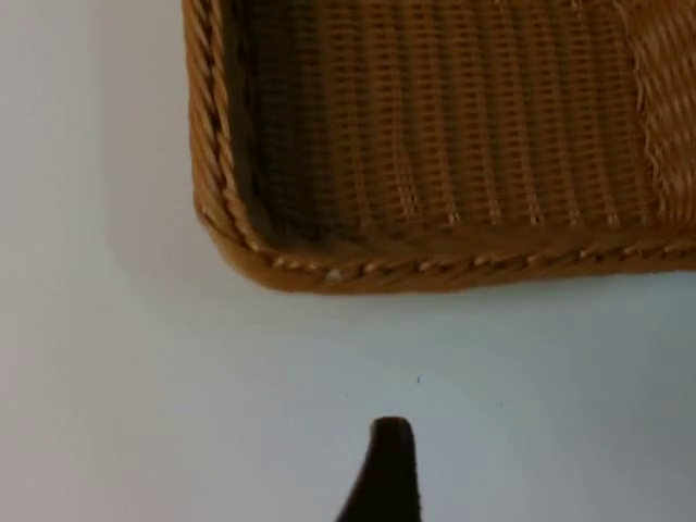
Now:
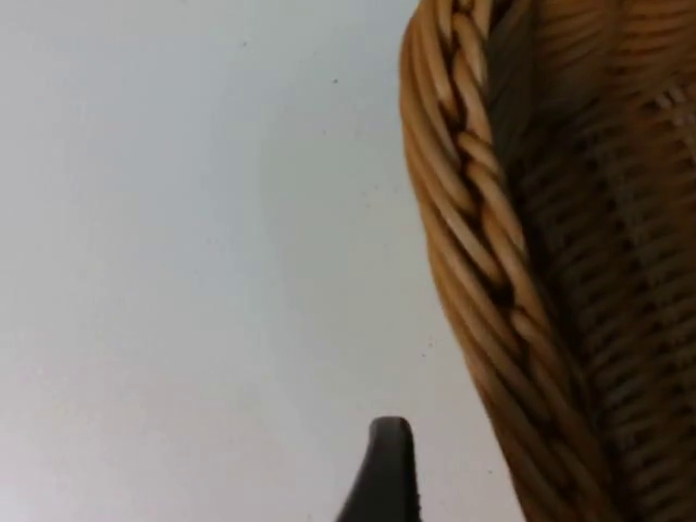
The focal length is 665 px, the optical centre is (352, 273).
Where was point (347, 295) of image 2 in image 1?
[147, 41]
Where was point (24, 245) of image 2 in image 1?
out of view
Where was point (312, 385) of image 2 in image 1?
[113, 81]
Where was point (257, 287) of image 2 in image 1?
[93, 20]
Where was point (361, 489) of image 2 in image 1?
on the gripper
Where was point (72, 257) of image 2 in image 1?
out of view
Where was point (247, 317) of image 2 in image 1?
[82, 33]
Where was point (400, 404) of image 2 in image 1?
[164, 107]
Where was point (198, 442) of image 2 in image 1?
[32, 90]
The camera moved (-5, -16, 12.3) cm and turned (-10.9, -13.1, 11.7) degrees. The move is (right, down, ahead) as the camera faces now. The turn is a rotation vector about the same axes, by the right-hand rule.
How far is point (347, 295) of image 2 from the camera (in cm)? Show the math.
Match in image 1: (147, 41)
Lens distortion: small
Without the rotation = (147, 41) rotated by (10.9, 13.1, -11.7) degrees = (238, -61)
Parallax in y = -61 - 295 = -356 px
Pixels from centre = -61 - 273 = -334 px
Depth = (focal length · move down - pixels from centre · move ahead) / parallax = (665 · (-16) - (-334) · 12.3) / (-356) = (-10640 - (-4108.2)) / (-356) = -6531.8 / (-356) = 18.3 cm
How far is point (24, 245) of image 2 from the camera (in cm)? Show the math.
Match in image 1: out of view, so can't triangulate
Estimated depth ≈ 18.3 cm
